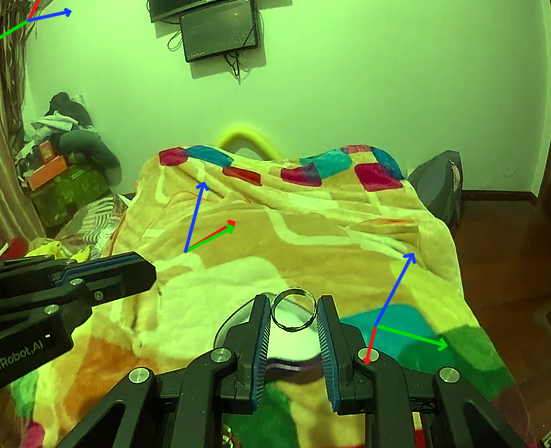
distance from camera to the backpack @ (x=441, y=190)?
around 114.9 centimeters

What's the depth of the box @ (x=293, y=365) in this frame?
around 19.3 centimeters

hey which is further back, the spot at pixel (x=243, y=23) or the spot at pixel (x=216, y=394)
the spot at pixel (x=243, y=23)

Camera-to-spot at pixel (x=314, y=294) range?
around 29.1 centimeters

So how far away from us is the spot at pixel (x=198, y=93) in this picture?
around 131.5 centimeters

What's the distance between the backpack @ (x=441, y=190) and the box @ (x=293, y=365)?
around 128.5 centimeters

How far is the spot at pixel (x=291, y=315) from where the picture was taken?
around 22.5 centimeters

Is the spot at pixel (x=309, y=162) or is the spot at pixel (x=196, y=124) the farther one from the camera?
the spot at pixel (x=196, y=124)

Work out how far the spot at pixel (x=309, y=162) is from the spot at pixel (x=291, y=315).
around 61.4 centimeters

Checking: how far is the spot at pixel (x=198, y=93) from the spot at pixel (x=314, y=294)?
around 138.5 centimeters

